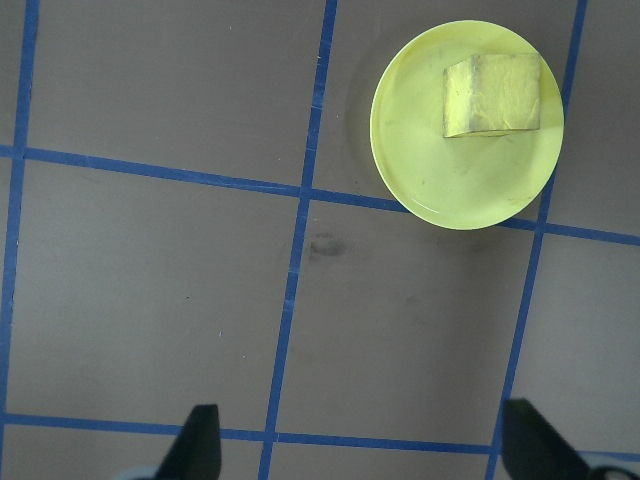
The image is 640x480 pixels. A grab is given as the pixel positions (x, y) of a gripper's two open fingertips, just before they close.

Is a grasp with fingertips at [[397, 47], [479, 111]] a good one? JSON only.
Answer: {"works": false, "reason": "finger_hits_object"}

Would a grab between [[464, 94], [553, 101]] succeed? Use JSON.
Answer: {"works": false, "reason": "finger_hits_object"}

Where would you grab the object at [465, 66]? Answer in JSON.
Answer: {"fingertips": [[483, 144], [492, 52]]}

